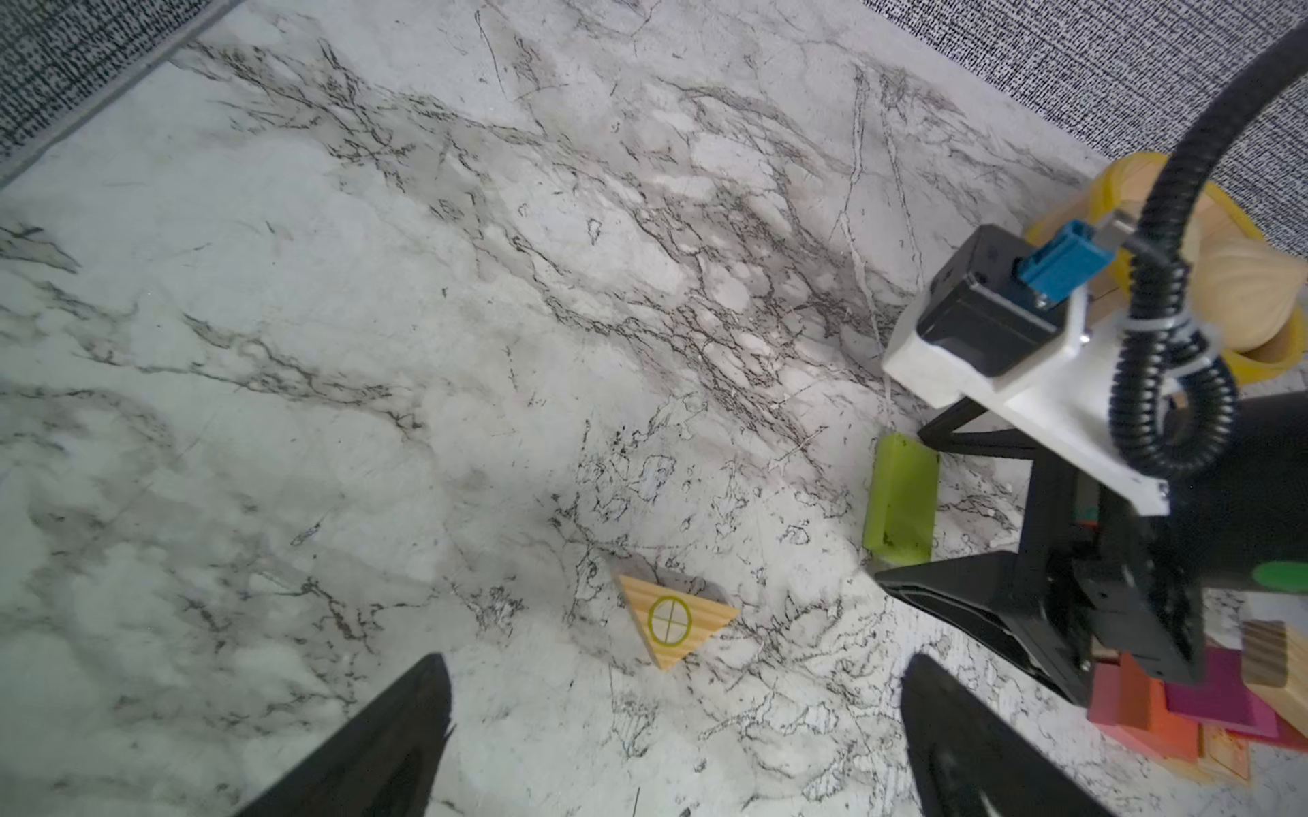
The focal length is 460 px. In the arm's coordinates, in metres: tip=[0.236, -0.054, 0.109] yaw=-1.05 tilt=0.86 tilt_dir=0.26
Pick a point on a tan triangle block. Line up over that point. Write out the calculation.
Tan triangle block: pixel (678, 619)
Where the gripper would land: (597, 643)
Offset right in the image ~ 0.031 m
Offset up in the image ~ 0.009 m
Image right, in the arm's axes = (cos(yaw), sin(yaw)) = (cos(-1.05), sin(-1.05)) = (0.498, -0.867)
Image up, in the arm's axes = (-sin(yaw), cos(yaw)) = (0.867, 0.498)
Move = offset right * image right + offset up * image up = 0.031 * (0.498, -0.867) + 0.009 * (0.867, 0.498) = (0.023, -0.022) m
Goal = tip + move = (0.236, -0.054) + (0.023, -0.022) = (0.259, -0.076) m
Distance to move = sqrt(0.023**2 + (-0.022)**2) = 0.032 m
Lined up before the move (within 0.02 m)? 0.032 >= 0.02, so no
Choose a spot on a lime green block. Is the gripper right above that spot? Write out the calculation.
Lime green block: pixel (896, 529)
Where the gripper would land: (597, 643)
Offset right in the image ~ 0.145 m
Offset up in the image ~ 0.046 m
Image right, in the arm's axes = (cos(yaw), sin(yaw)) = (cos(-1.05), sin(-1.05)) = (0.498, -0.867)
Image up, in the arm's axes = (-sin(yaw), cos(yaw)) = (0.867, 0.498)
Move = offset right * image right + offset up * image up = 0.145 * (0.498, -0.867) + 0.046 * (0.867, 0.498) = (0.112, -0.103) m
Goal = tip + move = (0.236, -0.054) + (0.112, -0.103) = (0.348, -0.157) m
Distance to move = sqrt(0.112**2 + (-0.103)**2) = 0.152 m
Lined up (within 0.02 m)? 0.152 >= 0.02, so no
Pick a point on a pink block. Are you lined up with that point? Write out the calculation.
Pink block: pixel (1192, 699)
Where the gripper would land: (597, 643)
Offset right in the image ~ 0.274 m
Offset up in the image ~ -0.028 m
Image right, in the arm's axes = (cos(yaw), sin(yaw)) = (cos(-1.05), sin(-1.05)) = (0.498, -0.867)
Image up, in the arm's axes = (-sin(yaw), cos(yaw)) = (0.867, 0.498)
Move = offset right * image right + offset up * image up = 0.274 * (0.498, -0.867) + (-0.028) * (0.867, 0.498) = (0.112, -0.252) m
Goal = tip + move = (0.236, -0.054) + (0.112, -0.252) = (0.348, -0.306) m
Distance to move = sqrt(0.112**2 + (-0.252)**2) = 0.276 m
Lined up (within 0.02 m)? 0.276 >= 0.02, so no
